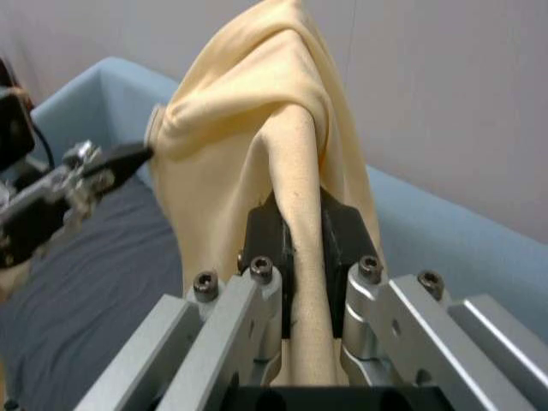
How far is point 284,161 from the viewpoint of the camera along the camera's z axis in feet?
0.407

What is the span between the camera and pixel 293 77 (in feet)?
0.455

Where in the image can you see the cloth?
(248, 103)

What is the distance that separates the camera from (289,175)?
121 mm

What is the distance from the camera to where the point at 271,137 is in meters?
0.130

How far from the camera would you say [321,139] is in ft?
0.454

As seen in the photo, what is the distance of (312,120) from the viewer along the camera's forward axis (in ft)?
0.443

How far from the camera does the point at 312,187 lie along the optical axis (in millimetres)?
120
